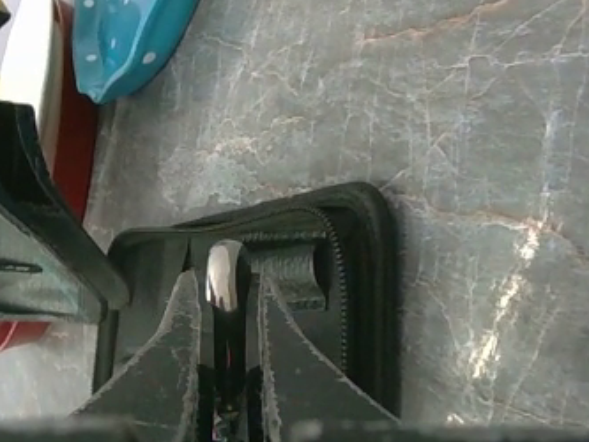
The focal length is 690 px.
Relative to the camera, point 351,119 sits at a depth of 219 millimetres.
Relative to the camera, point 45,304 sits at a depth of 313 millimetres.
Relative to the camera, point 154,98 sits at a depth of 376 millimetres.
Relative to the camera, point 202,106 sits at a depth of 320 millimetres.
